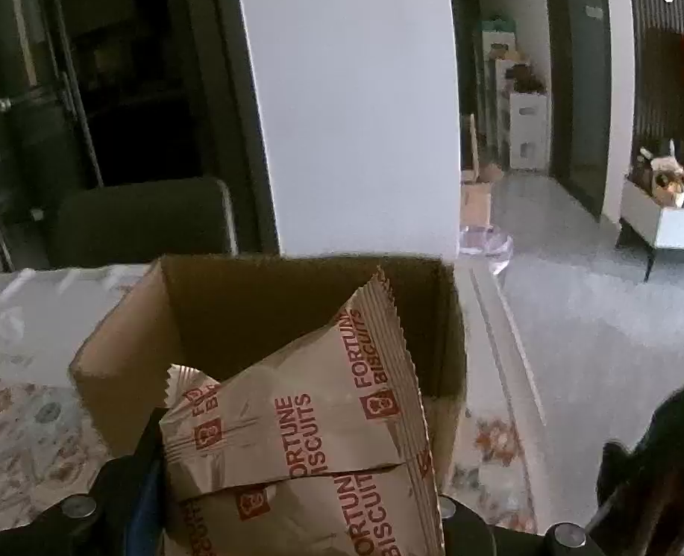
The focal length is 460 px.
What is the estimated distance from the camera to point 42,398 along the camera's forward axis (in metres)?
0.425

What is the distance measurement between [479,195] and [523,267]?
48.9 centimetres

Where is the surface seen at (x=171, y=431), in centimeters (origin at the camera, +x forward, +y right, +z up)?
(9.1, -3.6, -3.4)

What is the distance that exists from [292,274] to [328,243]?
1.177 meters

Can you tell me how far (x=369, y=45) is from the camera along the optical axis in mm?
1197

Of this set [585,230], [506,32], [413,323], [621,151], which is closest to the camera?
[413,323]

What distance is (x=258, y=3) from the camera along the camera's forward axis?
113.7 centimetres

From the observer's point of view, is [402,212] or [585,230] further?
[585,230]

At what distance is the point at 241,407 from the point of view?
0.293 ft

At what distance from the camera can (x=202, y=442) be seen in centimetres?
8.6

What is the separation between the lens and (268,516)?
7.4 centimetres

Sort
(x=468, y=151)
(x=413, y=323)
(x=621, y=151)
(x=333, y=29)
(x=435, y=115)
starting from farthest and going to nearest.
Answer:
(x=621, y=151) > (x=468, y=151) > (x=435, y=115) > (x=333, y=29) > (x=413, y=323)

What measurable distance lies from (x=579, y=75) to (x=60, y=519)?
336.7cm

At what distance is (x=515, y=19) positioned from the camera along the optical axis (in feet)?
10.890

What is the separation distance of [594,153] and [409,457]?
313.6 cm

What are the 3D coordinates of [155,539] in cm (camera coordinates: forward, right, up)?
(7.4, -3.4, -5.1)

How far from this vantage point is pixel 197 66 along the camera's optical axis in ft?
4.676

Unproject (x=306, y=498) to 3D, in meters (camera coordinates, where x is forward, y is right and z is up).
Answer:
(0.073, -0.005, -0.038)

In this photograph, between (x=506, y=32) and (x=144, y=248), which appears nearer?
(x=144, y=248)

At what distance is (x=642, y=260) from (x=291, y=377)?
2.509 m

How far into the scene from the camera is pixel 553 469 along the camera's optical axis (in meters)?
0.329

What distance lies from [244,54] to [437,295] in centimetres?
115.2

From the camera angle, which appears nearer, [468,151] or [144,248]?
[144,248]
